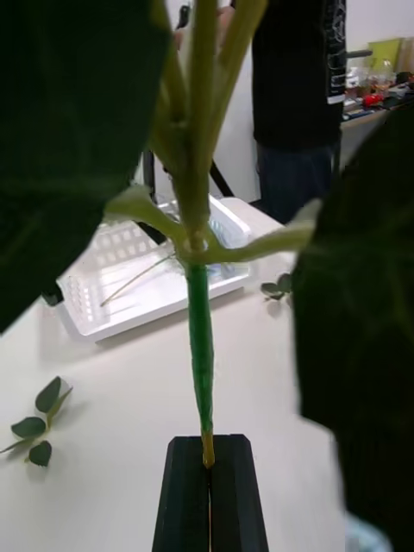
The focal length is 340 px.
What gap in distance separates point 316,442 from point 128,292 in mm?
453

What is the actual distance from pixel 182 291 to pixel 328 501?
42.8cm

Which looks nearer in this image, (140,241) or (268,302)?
(268,302)

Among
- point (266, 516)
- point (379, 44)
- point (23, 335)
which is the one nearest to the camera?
point (266, 516)

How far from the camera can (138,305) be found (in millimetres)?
671

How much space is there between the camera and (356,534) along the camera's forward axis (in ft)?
1.089

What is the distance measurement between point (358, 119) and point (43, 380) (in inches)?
67.94

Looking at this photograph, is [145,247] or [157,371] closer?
[157,371]

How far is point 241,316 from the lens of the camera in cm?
61.2

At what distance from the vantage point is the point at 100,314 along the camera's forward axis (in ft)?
2.191

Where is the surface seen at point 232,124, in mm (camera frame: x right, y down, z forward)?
(202, -1033, 2285)

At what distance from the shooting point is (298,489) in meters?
0.372

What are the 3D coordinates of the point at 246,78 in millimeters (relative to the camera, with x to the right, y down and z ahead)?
(280, -1273, 2158)

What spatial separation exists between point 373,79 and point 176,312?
2199 millimetres

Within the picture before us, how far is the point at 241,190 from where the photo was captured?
2.590 m

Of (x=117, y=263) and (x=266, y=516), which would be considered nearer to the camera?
(x=266, y=516)

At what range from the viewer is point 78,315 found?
625mm

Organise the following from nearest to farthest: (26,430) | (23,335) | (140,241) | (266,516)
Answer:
(266,516) < (26,430) < (23,335) < (140,241)

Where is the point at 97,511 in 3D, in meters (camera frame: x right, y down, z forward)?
(-0.122, 0.271, 0.386)

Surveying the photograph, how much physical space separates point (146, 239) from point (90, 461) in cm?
49.9

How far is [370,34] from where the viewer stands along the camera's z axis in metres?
2.189

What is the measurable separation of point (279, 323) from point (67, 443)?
37.1 centimetres

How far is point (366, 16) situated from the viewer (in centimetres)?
212.8
